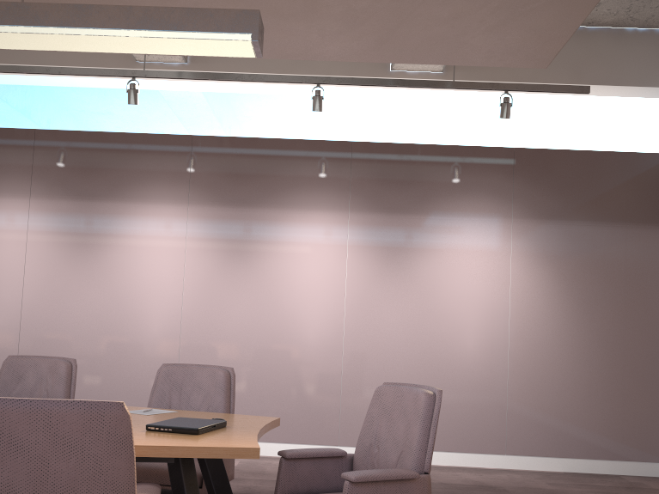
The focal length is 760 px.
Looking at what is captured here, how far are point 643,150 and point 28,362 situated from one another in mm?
6114

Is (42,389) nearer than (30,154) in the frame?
Yes

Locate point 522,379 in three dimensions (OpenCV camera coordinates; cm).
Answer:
(181, 124, 715)

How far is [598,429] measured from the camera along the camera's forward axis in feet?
23.3

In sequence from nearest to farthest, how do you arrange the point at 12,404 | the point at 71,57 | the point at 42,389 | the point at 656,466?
the point at 12,404 → the point at 42,389 → the point at 656,466 → the point at 71,57

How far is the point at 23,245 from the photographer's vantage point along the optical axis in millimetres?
7332

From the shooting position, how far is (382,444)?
11.5 ft

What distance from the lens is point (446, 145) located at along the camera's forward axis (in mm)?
7411

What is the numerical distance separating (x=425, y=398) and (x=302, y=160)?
4.40m

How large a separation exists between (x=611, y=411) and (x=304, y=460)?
4.55m

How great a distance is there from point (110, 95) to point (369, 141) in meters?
2.70

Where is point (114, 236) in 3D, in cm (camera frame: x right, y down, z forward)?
(-208, -10, 733)

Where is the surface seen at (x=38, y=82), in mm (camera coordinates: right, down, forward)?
(-3007, -1701, 7860)

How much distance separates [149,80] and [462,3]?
4295 millimetres

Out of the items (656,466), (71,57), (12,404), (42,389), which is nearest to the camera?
(12,404)

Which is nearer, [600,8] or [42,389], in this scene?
[42,389]

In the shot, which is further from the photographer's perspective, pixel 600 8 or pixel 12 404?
pixel 600 8

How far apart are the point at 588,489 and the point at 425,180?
3.10 meters

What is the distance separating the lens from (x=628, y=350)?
7171mm

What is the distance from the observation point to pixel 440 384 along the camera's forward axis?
7.15m

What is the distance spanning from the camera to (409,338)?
7.20m

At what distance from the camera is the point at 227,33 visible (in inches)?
129

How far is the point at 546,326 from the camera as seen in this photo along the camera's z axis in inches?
284
